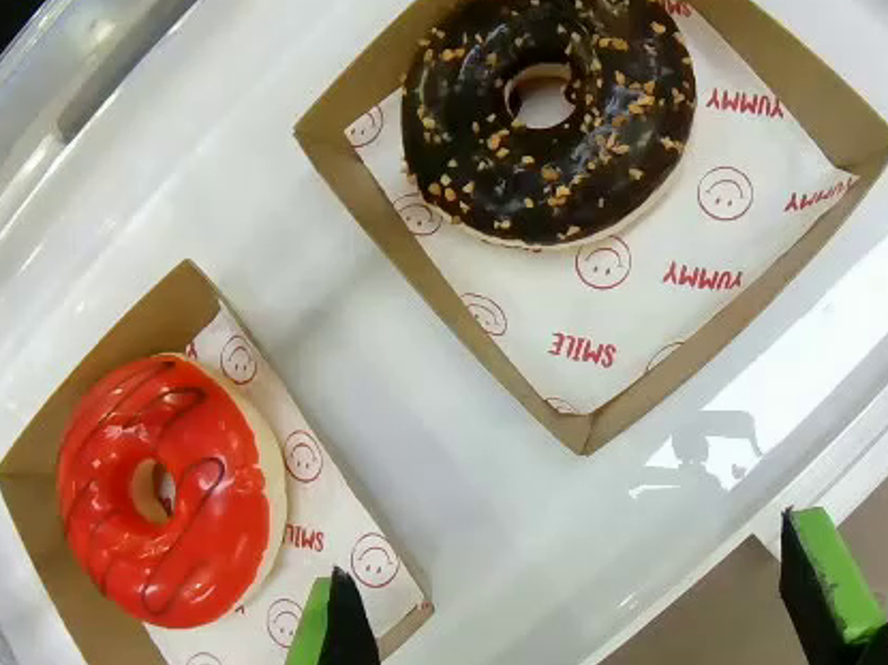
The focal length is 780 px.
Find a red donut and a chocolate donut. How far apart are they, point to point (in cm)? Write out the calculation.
Red donut: at (180, 569), depth ≈ 23.6 cm
Chocolate donut: at (538, 187), depth ≈ 22.0 cm
Difference in the image plane ≈ 17.0 cm
Depth difference = 23.6 − 22.0 = 1.6 cm
Total distance = √(difference in the image plane² + depth difference²) = √(17.0² + 1.6²) = 17.1 cm
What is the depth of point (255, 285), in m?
0.271
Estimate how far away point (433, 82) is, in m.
0.237
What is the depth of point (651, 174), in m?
0.217
